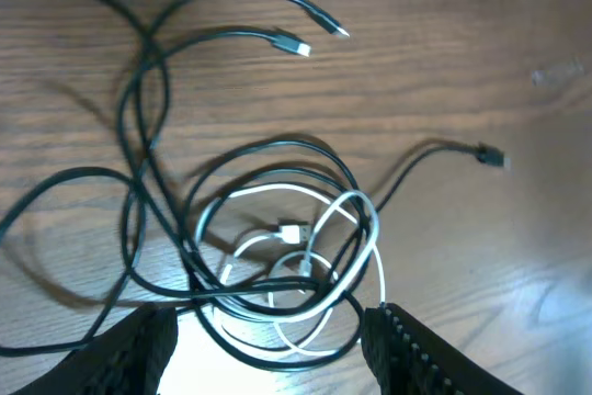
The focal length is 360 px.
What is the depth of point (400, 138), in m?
0.307
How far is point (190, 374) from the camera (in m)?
0.259
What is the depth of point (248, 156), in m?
0.262
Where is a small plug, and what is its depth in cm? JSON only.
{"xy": [286, 43], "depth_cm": 26.1}
